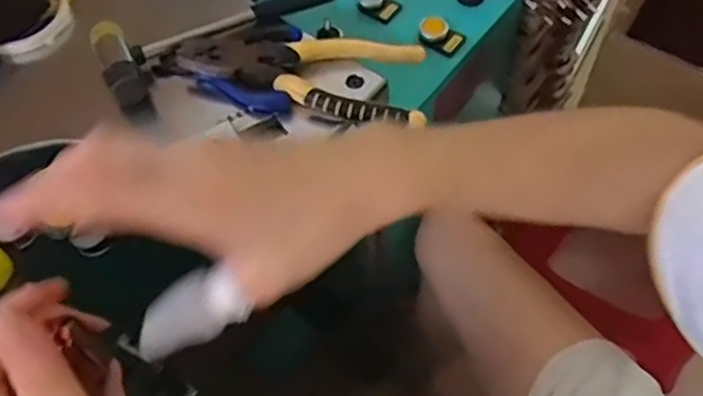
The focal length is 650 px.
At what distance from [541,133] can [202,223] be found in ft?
0.62

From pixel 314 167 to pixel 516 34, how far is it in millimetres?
553

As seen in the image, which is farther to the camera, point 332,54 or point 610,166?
point 332,54

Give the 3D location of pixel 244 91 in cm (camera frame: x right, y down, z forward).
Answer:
(-8.4, -8.4, 51.6)

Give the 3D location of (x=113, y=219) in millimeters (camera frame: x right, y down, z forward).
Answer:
(-97, 9, 266)

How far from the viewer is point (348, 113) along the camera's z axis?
507mm

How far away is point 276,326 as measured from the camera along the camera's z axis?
38.32 inches

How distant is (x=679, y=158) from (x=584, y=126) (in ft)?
0.17

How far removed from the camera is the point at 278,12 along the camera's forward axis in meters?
0.56

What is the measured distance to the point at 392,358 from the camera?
1092 mm

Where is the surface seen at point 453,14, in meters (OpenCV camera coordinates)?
(0.106, -0.190, 0.679)

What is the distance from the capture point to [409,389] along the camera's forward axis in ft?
3.76

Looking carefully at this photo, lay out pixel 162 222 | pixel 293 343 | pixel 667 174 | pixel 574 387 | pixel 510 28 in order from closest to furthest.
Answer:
1. pixel 162 222
2. pixel 667 174
3. pixel 574 387
4. pixel 510 28
5. pixel 293 343

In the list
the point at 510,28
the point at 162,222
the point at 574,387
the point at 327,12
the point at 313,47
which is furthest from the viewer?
the point at 510,28

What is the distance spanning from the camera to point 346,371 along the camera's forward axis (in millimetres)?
1073

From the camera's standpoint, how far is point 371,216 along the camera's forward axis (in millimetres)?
295

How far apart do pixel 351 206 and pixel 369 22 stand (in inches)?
17.31

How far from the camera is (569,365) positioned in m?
0.64

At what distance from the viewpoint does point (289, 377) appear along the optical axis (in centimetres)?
101.9

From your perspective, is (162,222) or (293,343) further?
(293,343)

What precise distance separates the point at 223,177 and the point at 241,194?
0.42 inches

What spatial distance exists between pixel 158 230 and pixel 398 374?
35.77 inches
